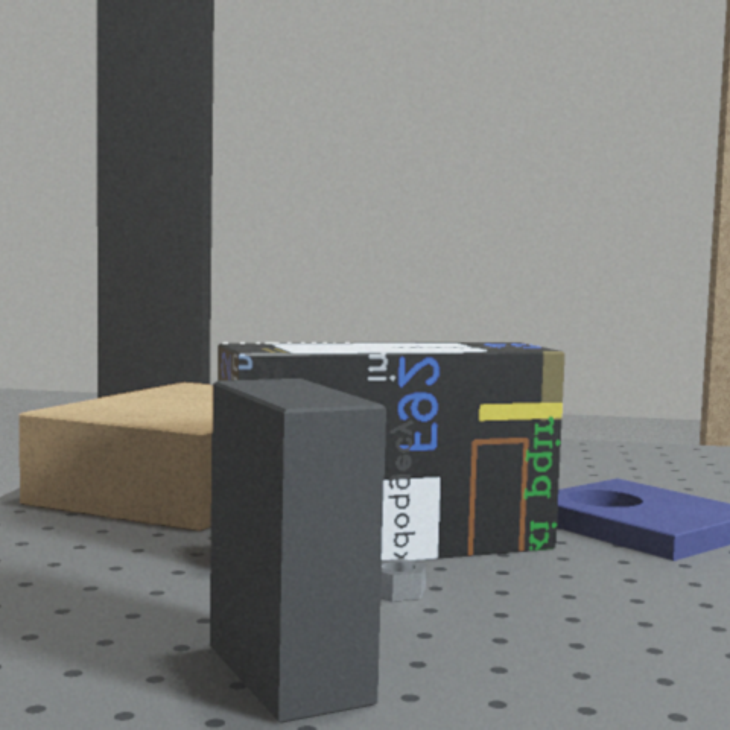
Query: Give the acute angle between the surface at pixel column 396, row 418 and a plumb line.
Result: 0 deg
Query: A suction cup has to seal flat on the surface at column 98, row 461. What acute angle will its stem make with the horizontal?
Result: 0 deg
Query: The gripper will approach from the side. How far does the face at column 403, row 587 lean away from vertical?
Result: 0 deg
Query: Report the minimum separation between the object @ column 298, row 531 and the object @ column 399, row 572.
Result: 4.0 cm
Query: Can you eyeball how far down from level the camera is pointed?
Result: 6 deg
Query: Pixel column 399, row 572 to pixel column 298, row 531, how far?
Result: 9.7 cm
